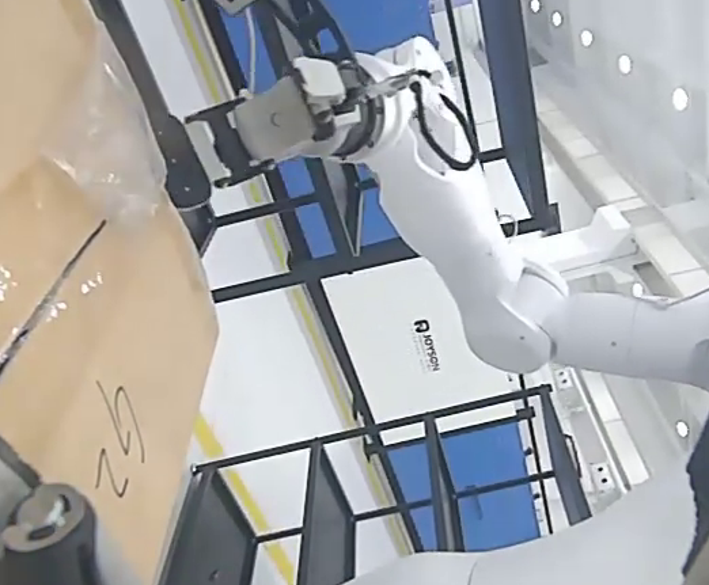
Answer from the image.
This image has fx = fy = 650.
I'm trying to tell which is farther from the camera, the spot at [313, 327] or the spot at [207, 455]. Of the two, the spot at [313, 327] and the spot at [207, 455], the farther is the spot at [313, 327].
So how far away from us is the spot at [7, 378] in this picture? From the viewpoint of this photo, the spot at [7, 378] is 0.21 m away.
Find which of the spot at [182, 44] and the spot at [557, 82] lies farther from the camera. Ranking the spot at [182, 44] and the spot at [557, 82] by depth, the farther comes out as the spot at [557, 82].
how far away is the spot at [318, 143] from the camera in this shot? The photo places the spot at [318, 143] at a depth of 0.43 m.
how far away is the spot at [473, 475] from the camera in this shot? The range from the camera to the spot at [473, 475] is 3.93 m.
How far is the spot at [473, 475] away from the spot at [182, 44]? The Euclidean distance from the spot at [473, 475] to the spot at [182, 44] measures 2.83 m.
